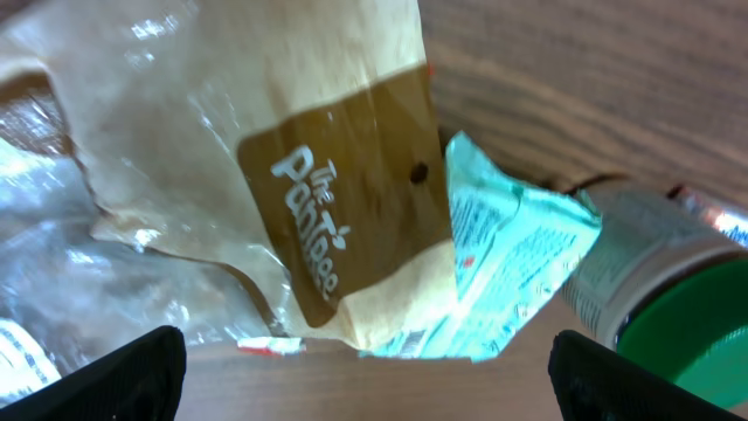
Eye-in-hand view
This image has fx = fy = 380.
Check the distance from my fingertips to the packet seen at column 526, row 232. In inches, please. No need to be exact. 3
